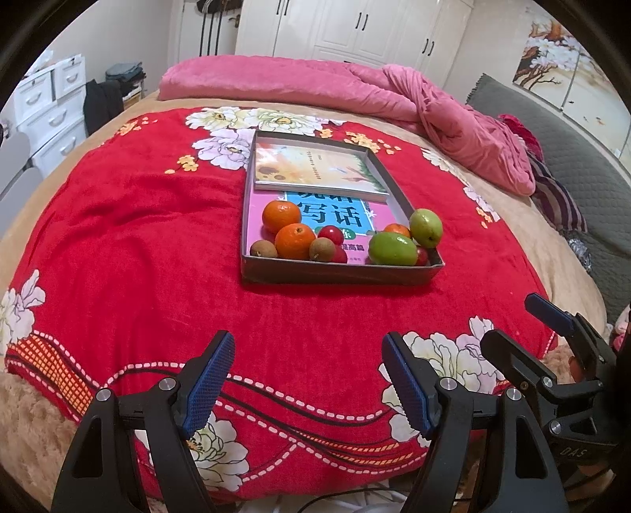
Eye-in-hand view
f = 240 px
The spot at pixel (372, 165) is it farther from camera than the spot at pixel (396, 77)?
no
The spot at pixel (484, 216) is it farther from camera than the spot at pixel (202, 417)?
yes
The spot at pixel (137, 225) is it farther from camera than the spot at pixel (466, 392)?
yes
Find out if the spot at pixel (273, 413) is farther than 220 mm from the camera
no
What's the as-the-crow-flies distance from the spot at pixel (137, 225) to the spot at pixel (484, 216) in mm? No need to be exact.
~605 mm
